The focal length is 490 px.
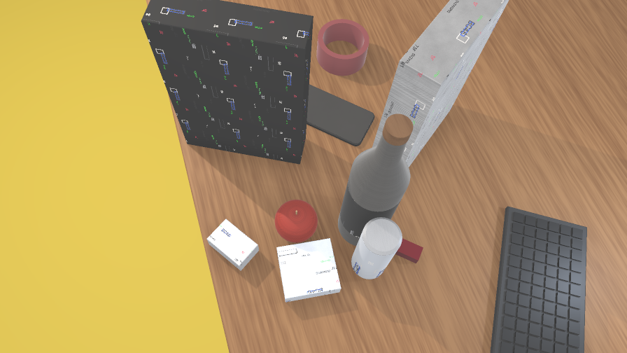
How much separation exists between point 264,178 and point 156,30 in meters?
0.311

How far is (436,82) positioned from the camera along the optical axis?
555 mm

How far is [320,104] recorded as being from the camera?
2.871 feet

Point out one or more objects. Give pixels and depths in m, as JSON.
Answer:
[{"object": "box", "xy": [234, 73], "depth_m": 0.633}, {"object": "can", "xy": [376, 247], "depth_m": 0.631}]

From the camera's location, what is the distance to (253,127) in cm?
74.7

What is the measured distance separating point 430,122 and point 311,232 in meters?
0.237

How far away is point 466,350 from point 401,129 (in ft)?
1.257

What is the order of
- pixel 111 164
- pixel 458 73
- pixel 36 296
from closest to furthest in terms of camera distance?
pixel 458 73 → pixel 36 296 → pixel 111 164

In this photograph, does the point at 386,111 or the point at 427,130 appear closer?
the point at 386,111

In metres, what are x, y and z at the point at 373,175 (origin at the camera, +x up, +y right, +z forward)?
(0.001, 0.072, 0.583)

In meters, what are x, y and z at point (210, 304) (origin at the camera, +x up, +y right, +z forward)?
(-0.344, -0.278, 1.308)

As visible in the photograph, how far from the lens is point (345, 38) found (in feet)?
3.102

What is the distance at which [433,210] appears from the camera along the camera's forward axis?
0.804 meters

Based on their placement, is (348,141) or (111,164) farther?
(111,164)

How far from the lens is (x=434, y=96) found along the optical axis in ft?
1.884

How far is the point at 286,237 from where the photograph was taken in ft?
2.404

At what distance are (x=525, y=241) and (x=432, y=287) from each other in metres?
0.168

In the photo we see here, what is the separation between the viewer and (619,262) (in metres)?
0.779
